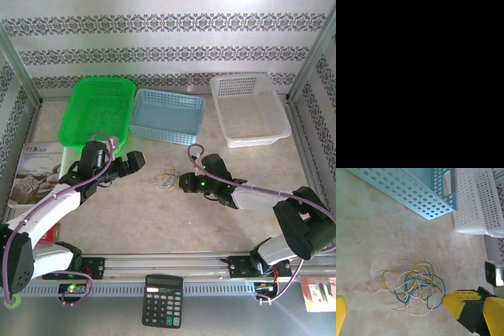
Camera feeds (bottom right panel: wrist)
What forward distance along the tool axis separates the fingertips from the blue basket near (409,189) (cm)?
Approximately 22.3 centimetres
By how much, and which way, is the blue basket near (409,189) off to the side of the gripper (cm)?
Left: 1.1 centimetres
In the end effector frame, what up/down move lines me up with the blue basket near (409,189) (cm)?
Up: 6.7 centimetres
